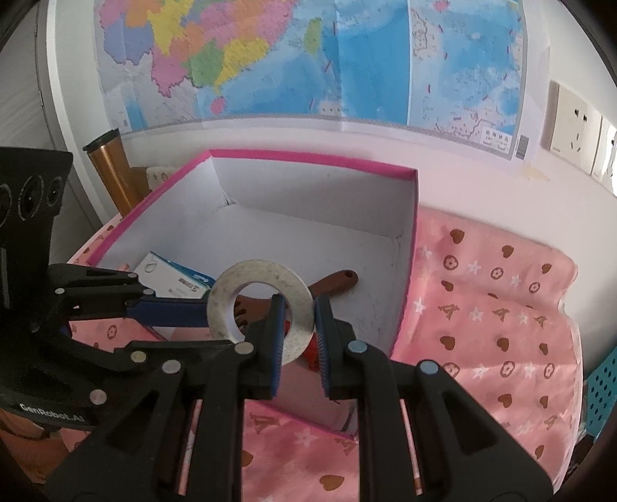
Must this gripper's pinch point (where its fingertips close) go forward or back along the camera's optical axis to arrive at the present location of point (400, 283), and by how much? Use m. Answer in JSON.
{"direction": "forward", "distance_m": 0.039}

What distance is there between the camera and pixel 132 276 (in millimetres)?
131

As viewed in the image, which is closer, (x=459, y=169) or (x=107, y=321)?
(x=459, y=169)

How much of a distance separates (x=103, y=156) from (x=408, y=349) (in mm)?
566

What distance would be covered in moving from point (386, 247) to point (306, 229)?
11.1cm

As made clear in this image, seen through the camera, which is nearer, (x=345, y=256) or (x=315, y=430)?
(x=315, y=430)

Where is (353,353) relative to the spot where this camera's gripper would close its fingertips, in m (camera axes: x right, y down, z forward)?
(0.018, 0.002, -0.054)

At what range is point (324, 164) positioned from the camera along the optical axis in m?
0.26

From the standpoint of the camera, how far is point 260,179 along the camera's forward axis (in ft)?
1.06

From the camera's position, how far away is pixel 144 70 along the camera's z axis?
0.31 m

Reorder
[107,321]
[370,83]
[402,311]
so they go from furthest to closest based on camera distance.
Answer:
[107,321]
[370,83]
[402,311]

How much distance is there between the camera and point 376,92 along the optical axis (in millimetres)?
211

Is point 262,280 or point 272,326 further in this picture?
point 262,280

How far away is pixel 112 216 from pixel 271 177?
4.291ft

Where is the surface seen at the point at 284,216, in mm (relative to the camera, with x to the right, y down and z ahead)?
(-23, -40, 353)

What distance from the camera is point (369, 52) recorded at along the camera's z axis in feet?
0.59

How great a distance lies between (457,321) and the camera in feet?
0.69

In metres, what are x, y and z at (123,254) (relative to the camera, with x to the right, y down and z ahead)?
(-0.213, 0.015, 0.230)

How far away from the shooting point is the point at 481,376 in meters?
0.15

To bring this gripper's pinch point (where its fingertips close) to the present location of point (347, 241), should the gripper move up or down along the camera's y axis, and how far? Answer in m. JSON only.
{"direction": "up", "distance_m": 0.037}

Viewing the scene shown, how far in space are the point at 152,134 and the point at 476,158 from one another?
0.61 meters

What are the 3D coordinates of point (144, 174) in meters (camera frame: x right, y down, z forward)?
(-0.379, -0.168, 0.477)

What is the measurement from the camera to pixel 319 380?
190 millimetres

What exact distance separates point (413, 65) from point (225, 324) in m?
0.28

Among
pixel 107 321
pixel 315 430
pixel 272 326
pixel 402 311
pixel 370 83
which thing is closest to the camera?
pixel 272 326

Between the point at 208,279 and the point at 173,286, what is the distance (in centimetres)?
4.1

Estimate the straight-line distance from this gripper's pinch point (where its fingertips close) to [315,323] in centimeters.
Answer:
2.3
